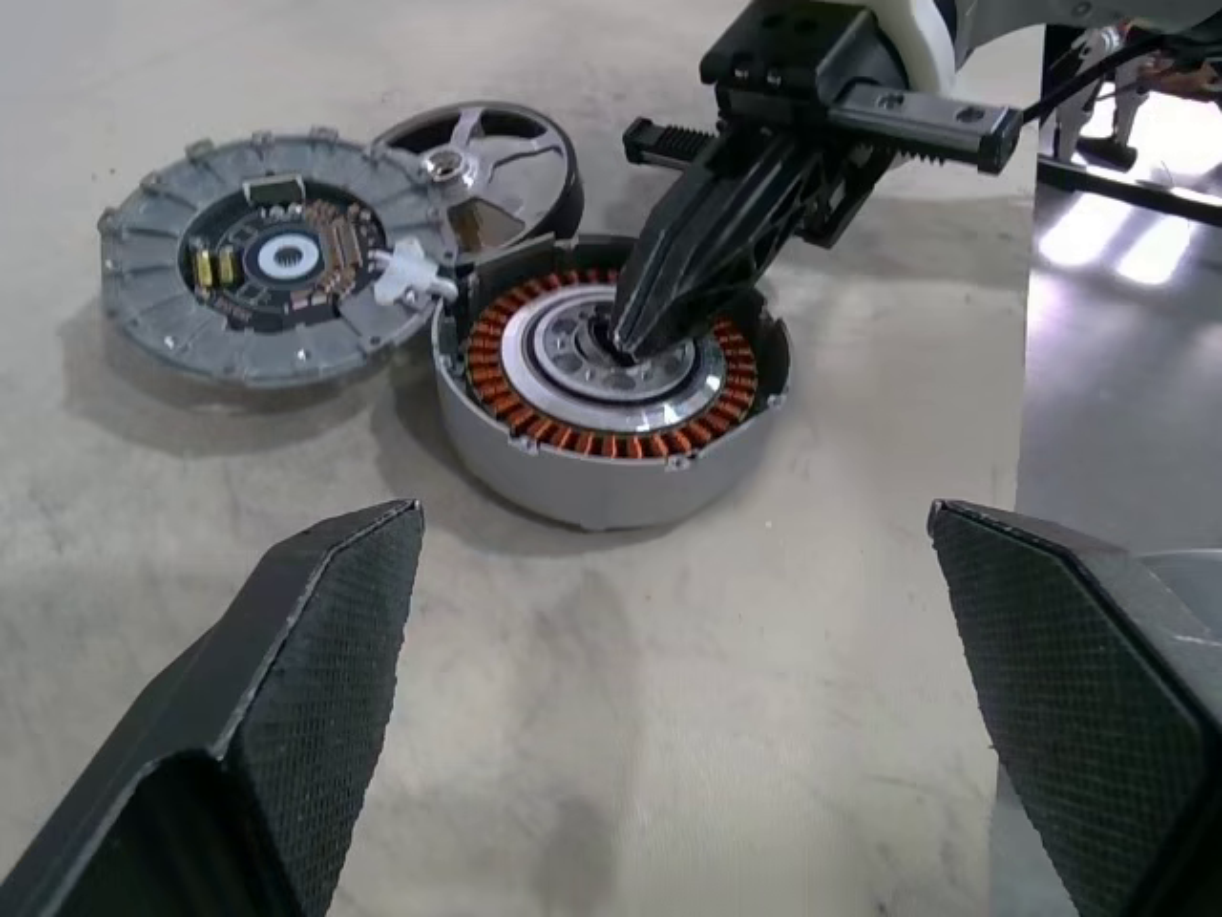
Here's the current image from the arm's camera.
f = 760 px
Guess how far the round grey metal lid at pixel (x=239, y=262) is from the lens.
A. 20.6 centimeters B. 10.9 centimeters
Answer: A
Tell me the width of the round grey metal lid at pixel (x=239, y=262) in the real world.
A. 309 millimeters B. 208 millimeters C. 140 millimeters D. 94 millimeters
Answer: D
